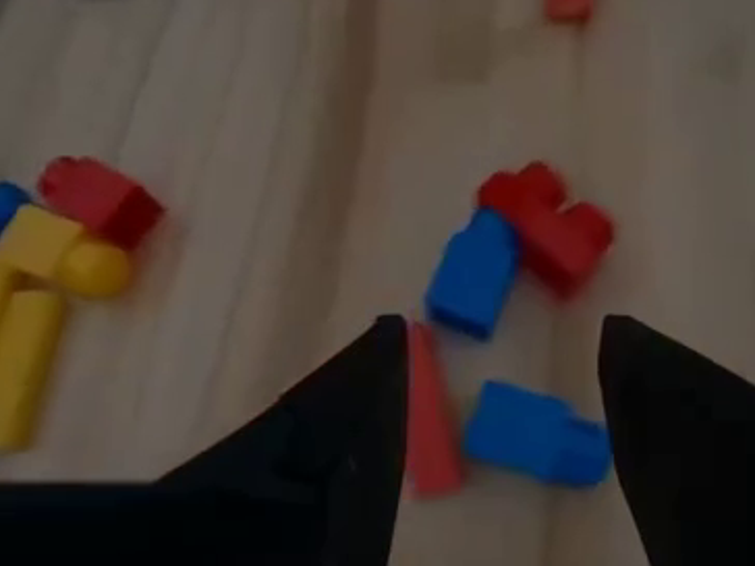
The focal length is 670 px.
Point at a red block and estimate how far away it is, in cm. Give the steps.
Location: (86, 189)
Opposite edges: (47, 166), (149, 229)
Apparent size = √((149 − 47)² + (229 − 166)²) = 120 px
Real size ≈ 6.2 cm
Distance from the camera = focal length × real size / apparent size = 670 × 6.2 / 120 = 34.6 cm
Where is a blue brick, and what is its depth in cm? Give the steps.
Location: (478, 264)
Opposite edges: (443, 257), (510, 285)
Apparent size = √((510 − 443)² + (285 − 257)²) = 73 px
Real size ≈ 3.3 cm
Distance from the camera = focal length × real size / apparent size = 670 × 3.3 / 73 = 30.3 cm
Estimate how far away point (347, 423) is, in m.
0.07
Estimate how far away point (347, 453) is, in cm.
6.5
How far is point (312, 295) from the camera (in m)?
0.34
